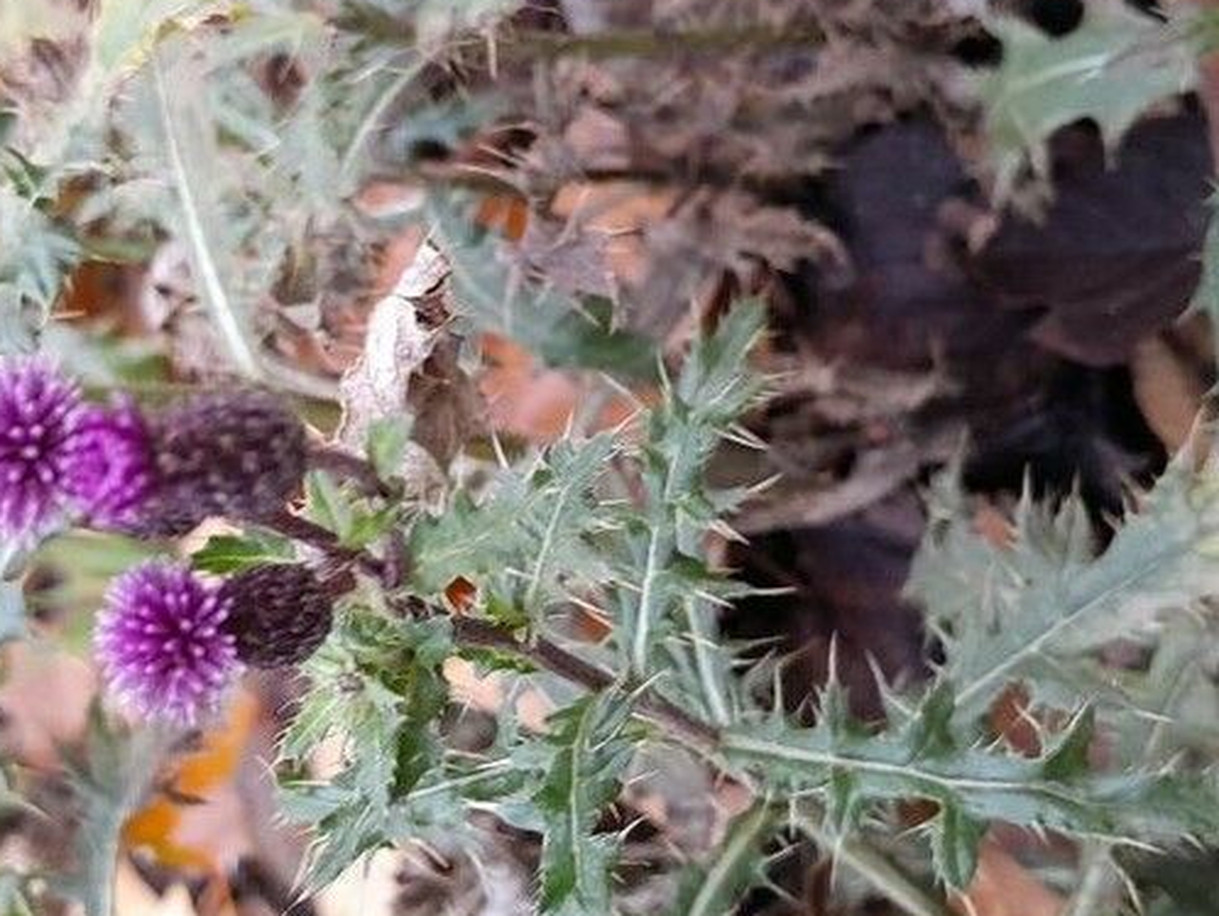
<question>Depth reading at the surface at [407, 613]? Measure in centimetres.</question>
<answer>Looks like 31.7 centimeters.</answer>
<question>What's the camera's distance to the surface at [904, 473]? Measure in centimetres.</question>
<answer>About 43.3 centimeters.</answer>
<question>what is distance of the serrated leaf seen at [965, 775] to the camera
Measure in centimetres.</question>
<answer>The depth is 32.4 centimeters.</answer>
<question>What is the true 3D distance from the surface at [1190, 194] to the serrated leaf seen at [965, 775]? Measure in centimetres.</question>
<answer>Just about 11.7 centimeters.</answer>
